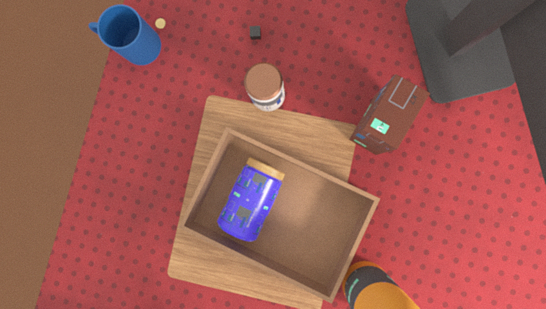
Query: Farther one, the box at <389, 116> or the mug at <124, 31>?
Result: the mug
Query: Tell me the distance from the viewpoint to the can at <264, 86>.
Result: about 67.5 cm
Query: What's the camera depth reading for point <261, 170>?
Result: about 71.0 cm
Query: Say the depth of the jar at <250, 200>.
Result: about 70.5 cm
